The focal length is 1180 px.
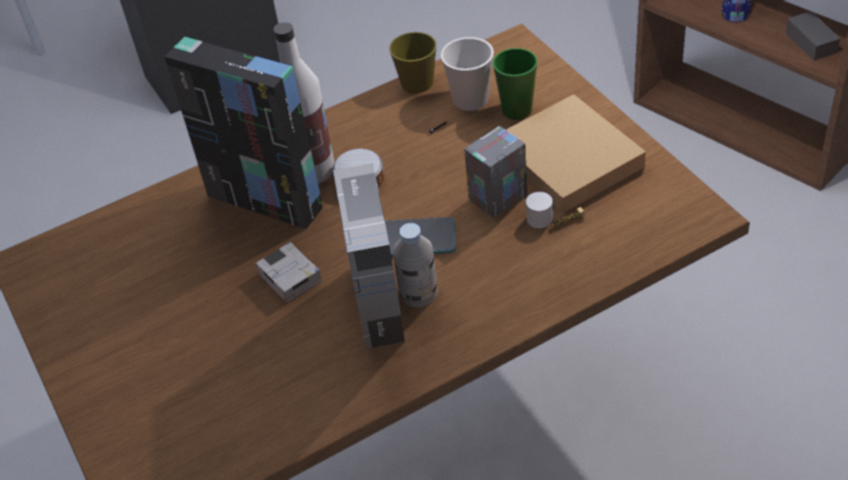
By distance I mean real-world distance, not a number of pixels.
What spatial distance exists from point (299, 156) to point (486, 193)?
0.306 metres

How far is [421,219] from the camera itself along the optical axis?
6.369ft

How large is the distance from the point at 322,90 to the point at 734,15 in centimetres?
113.2

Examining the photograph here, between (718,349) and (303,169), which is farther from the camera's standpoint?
(718,349)

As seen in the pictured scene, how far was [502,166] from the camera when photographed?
187.9 cm

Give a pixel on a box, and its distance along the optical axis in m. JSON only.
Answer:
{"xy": [496, 171], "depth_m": 1.875}

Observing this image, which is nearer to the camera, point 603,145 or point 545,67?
point 603,145

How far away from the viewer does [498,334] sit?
5.818 feet

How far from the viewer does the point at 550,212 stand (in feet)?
6.241

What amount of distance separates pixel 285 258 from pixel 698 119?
1.521 meters

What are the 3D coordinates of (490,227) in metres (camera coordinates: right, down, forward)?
(0.108, -0.020, 1.927)

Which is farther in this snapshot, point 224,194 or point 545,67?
point 545,67

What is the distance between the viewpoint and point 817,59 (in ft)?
8.812

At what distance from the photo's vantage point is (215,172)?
197.2 centimetres

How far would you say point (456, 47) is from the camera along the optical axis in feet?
6.930

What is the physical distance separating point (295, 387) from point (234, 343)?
0.441 ft

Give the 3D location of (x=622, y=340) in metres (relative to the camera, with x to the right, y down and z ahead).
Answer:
(0.435, 0.220, 2.596)

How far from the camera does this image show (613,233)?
1894mm
